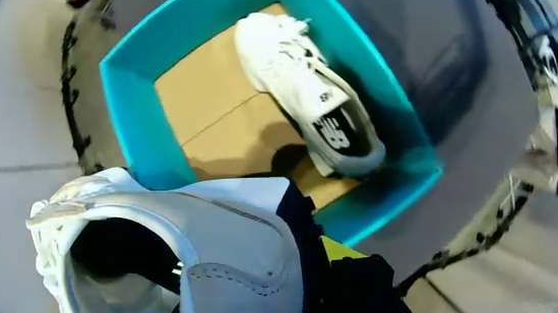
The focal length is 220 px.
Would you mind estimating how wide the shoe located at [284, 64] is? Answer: Close to 76 mm.
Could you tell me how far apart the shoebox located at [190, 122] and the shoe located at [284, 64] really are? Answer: Around 190 mm.
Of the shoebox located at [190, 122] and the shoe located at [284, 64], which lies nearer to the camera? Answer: The shoe, by the look of it.
